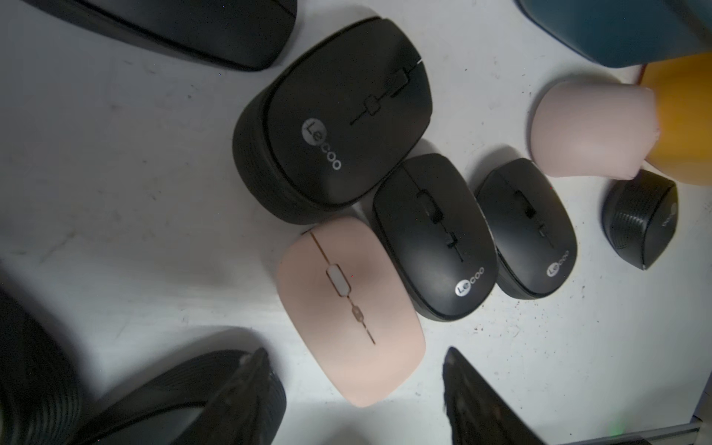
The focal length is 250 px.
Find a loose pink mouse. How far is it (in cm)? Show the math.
Pixel: (347, 308)
Endpoints: (303, 340), (401, 282)
Size in pixels = sqrt((401 - 303)^2 + (340 - 282)^2) = 114 px
True size: about 5.5 cm
Distance from the camera = focal length * true size / size in pixels = 250 * 5.5 / 114 = 12.1 cm
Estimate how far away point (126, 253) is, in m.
0.105
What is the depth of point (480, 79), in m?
0.150
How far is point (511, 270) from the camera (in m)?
0.157
